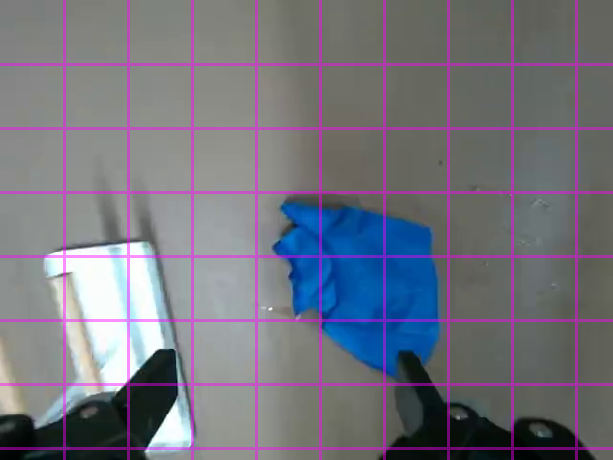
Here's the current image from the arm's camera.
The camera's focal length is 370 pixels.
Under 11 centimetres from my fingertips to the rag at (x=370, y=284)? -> no
